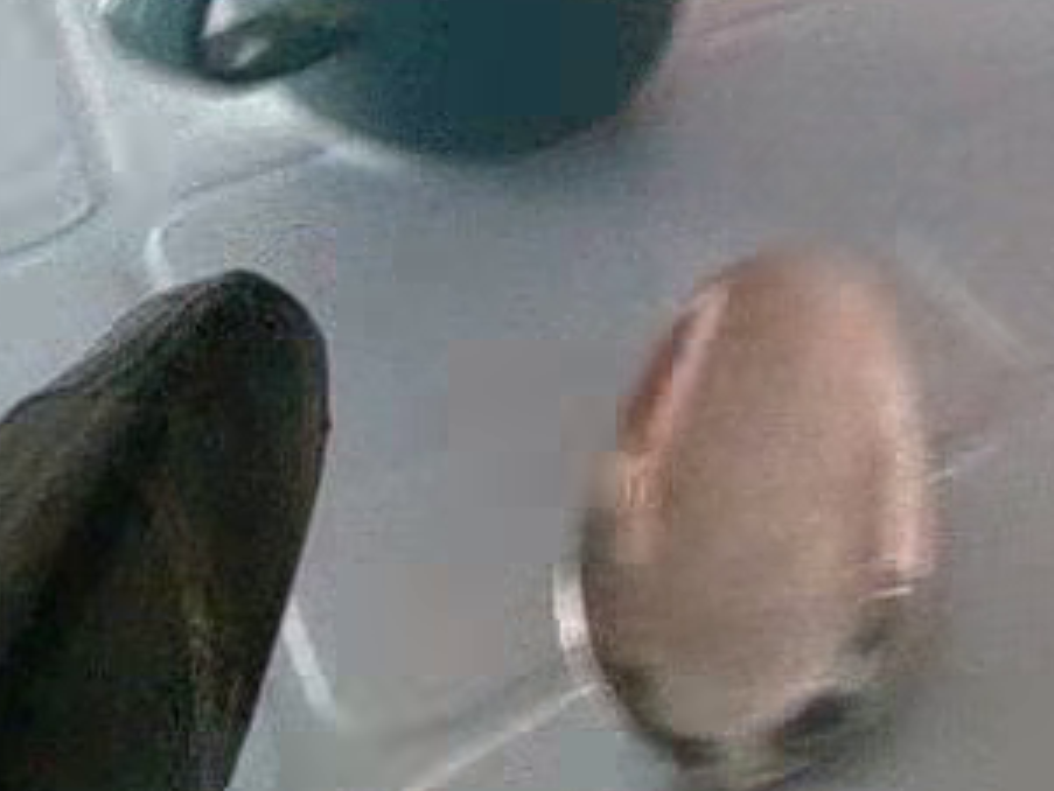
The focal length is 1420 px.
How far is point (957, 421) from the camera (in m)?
0.18
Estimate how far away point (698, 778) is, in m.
0.14
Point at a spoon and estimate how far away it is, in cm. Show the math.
Location: (737, 596)
Opposite edges: (562, 629), (856, 731)
Span in the image = √((856 - 562)² + (731 - 629)²) = 311 px
Real span ≈ 3.3 cm
Distance from the camera = focal length × real span / span in the image = 1420 × 3.3 / 311 = 15.1 cm
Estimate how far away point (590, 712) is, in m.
0.15
